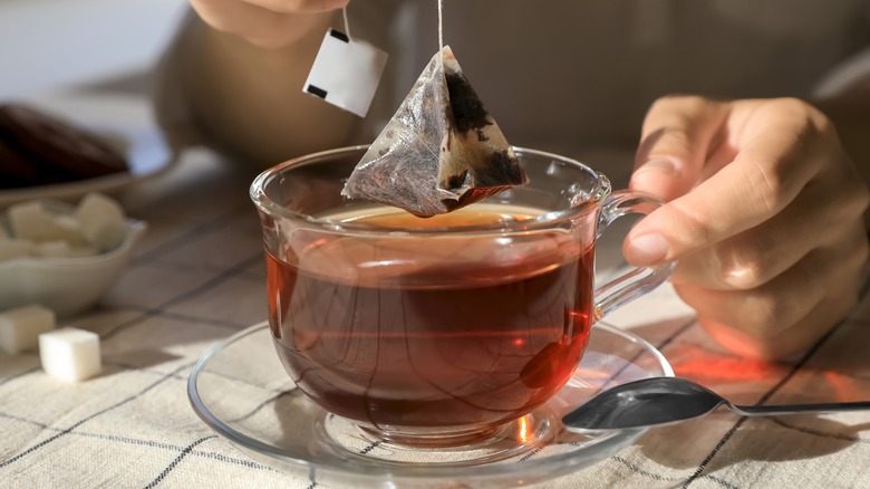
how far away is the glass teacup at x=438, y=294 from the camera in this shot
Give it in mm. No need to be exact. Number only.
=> 397
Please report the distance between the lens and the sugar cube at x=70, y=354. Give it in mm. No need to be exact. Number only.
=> 484
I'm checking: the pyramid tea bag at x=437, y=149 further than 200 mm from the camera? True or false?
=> True
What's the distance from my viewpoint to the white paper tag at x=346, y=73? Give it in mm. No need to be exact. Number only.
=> 448
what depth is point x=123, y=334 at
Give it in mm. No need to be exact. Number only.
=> 529
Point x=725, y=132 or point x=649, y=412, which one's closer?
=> point x=649, y=412
